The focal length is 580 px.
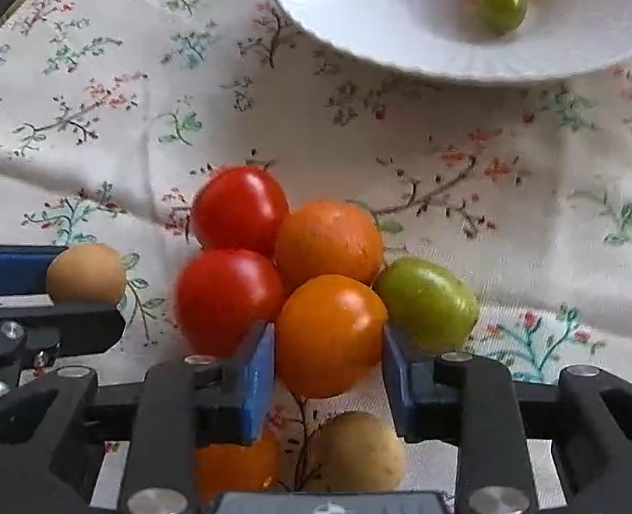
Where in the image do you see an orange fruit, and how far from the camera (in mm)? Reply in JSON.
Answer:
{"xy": [328, 243], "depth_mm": 190}

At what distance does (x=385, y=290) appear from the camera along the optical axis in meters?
0.184

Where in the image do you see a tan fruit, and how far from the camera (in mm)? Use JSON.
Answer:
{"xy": [359, 457], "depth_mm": 159}

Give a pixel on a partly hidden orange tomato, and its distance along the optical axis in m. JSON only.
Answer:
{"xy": [235, 465], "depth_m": 0.145}

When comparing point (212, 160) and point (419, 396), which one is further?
point (212, 160)

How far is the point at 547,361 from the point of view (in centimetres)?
17.5

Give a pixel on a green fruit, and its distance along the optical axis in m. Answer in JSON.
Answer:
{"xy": [427, 305], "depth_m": 0.177}

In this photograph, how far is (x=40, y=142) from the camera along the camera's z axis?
0.938ft

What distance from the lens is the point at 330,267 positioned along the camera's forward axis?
0.618 feet

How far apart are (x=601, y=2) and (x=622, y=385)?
0.804 ft

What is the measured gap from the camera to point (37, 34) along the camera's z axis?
1.146 ft

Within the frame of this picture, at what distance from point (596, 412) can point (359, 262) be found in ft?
0.387

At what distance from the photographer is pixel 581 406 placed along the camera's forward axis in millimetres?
79

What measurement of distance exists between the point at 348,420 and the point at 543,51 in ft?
0.606

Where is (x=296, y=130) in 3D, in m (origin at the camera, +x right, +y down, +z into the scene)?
(-0.009, -0.057, 0.259)

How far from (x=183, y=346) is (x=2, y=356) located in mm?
82

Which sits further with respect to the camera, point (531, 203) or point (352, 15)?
point (352, 15)

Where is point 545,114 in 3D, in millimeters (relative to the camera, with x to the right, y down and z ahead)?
(102, -62, 238)

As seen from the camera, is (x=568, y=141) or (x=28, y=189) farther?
(x=28, y=189)

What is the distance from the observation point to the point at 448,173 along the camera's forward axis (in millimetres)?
230

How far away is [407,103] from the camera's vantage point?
254 millimetres
